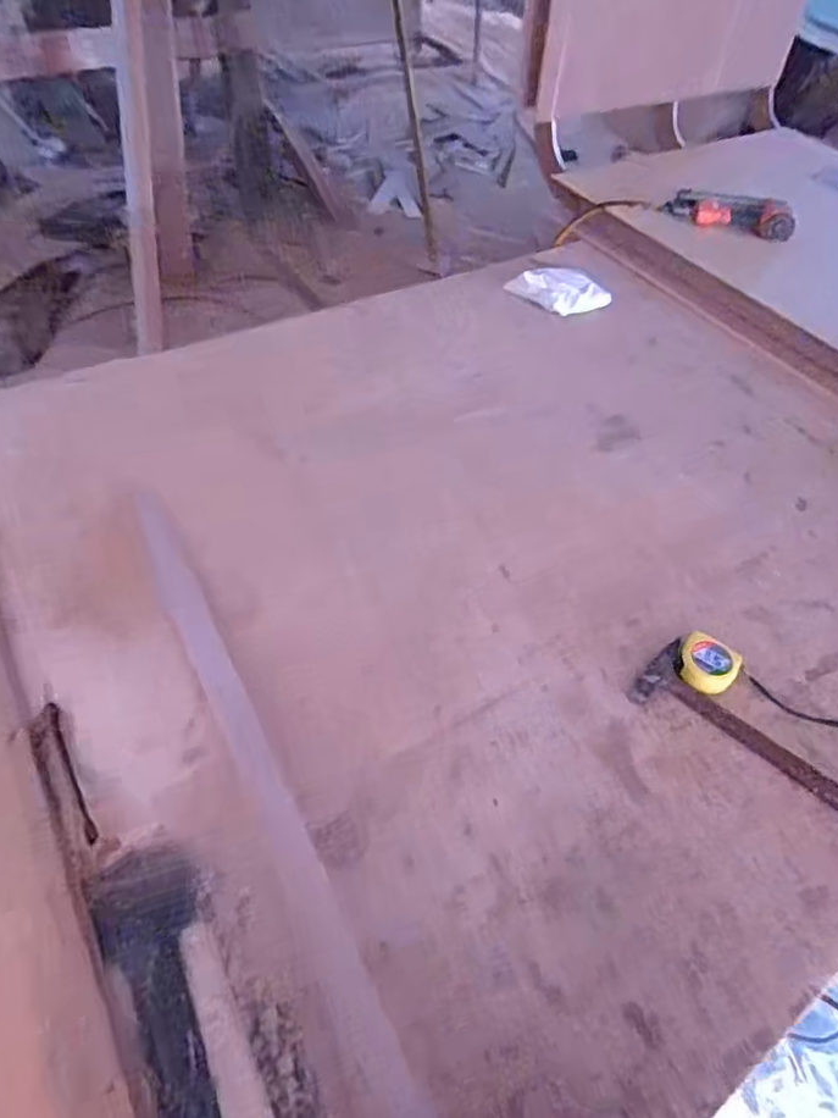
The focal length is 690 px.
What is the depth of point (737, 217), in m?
1.265
